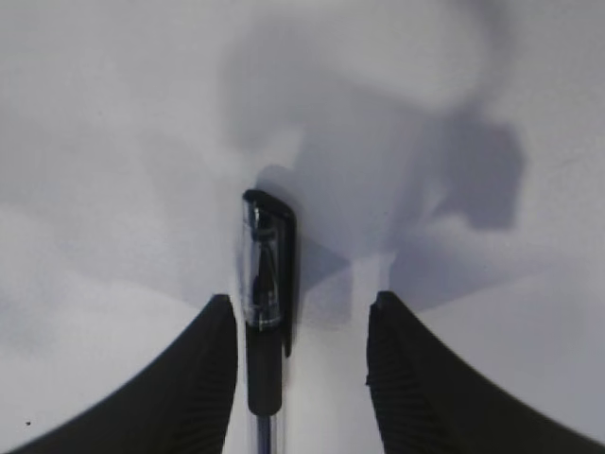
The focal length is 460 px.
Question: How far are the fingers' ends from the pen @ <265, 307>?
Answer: 9 millimetres.

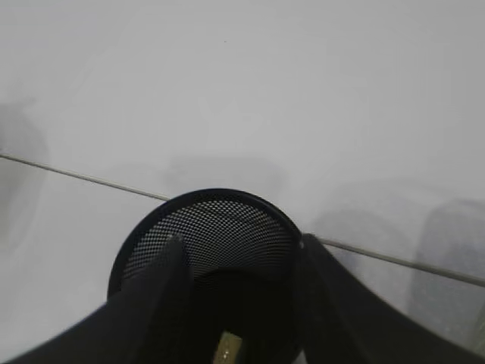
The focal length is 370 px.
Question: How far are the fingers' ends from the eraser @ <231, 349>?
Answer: 115 millimetres.

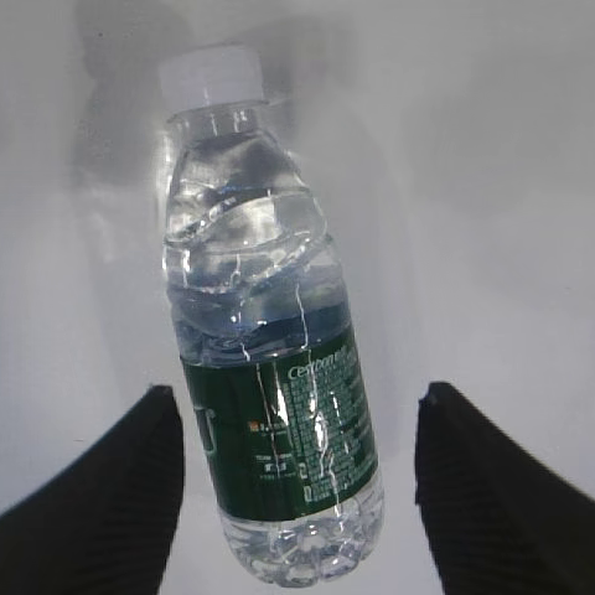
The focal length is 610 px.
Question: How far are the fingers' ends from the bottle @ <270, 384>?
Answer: 67 millimetres.

